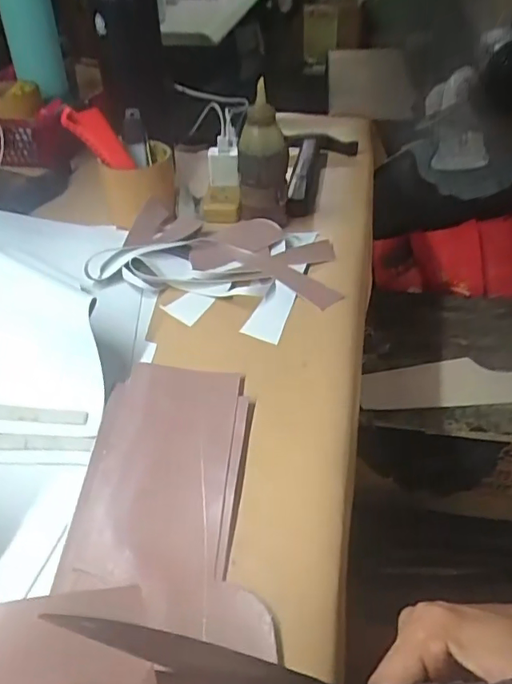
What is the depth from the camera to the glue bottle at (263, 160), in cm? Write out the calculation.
Edges: (262, 75), (262, 218)
Actual size across the view ≈ 14.4 cm
Size in the image = 218 − 75 = 143 px
Focal length ≈ 530 px
Depth = focal length × actual size ÷ size in the image = 530 × 14.4 ÷ 143 = 53.4 cm
